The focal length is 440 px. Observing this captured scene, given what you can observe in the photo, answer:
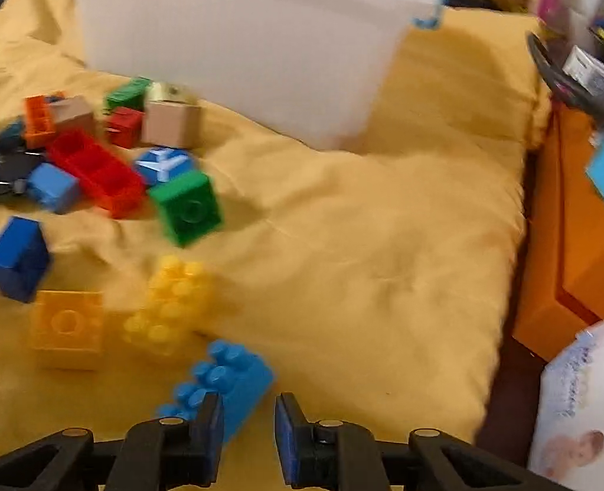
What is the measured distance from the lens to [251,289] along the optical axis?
0.22 meters

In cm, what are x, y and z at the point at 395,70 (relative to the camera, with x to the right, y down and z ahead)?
(9.3, -17.0, 39.6)

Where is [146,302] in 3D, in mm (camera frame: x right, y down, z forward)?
(-69, 24, 185)

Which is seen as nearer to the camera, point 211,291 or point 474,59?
point 211,291

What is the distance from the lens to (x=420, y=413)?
194mm

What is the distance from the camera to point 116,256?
8.44 inches

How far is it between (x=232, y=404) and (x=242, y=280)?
2.99 inches

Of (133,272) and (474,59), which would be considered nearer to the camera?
(133,272)

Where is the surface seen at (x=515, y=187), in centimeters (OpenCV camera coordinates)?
(17.6, -5.2, 33.1)

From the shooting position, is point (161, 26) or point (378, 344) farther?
point (161, 26)

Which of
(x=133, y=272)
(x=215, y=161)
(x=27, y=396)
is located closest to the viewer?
(x=27, y=396)

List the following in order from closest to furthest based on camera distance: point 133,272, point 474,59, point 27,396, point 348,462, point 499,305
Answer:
point 348,462 → point 27,396 → point 133,272 → point 499,305 → point 474,59

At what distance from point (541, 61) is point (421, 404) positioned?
247 mm

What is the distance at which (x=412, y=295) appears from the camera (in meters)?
0.24

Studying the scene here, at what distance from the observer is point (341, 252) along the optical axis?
24.8 centimetres

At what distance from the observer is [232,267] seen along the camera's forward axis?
0.23 meters

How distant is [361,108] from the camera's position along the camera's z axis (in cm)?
28.2

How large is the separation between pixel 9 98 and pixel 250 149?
0.668 feet

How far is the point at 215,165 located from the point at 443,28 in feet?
1.02

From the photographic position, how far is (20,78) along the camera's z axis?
299mm

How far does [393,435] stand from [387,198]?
15.3 centimetres

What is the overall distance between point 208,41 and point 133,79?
66 mm

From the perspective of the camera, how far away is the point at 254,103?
0.30 m
